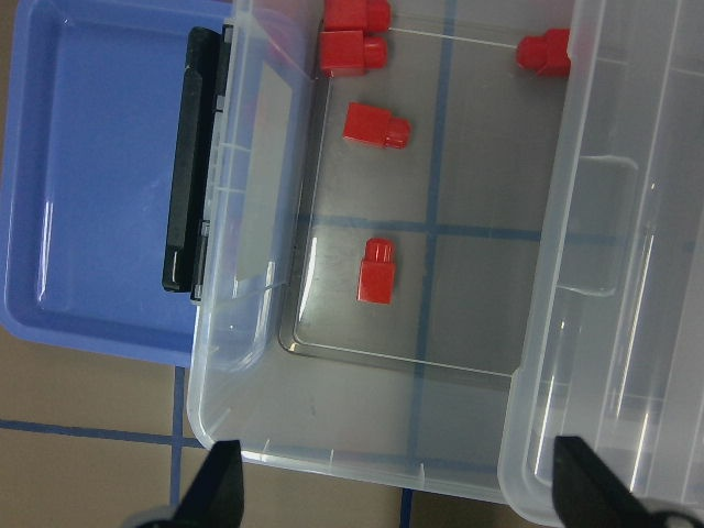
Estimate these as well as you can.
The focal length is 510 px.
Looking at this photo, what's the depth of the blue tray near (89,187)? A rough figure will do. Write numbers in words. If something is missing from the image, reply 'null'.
four hundred ninety-five millimetres
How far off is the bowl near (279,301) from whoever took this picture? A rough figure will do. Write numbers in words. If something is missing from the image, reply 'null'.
null
